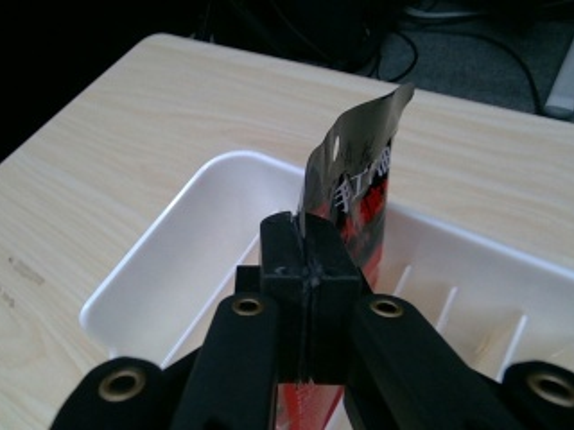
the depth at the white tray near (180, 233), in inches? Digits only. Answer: 8.3
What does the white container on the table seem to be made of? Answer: White plastic
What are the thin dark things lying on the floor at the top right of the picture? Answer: Black cables
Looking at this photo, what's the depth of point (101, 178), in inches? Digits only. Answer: 13.8
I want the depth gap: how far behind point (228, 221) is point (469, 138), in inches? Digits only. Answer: 2.9
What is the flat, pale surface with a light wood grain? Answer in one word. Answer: Table
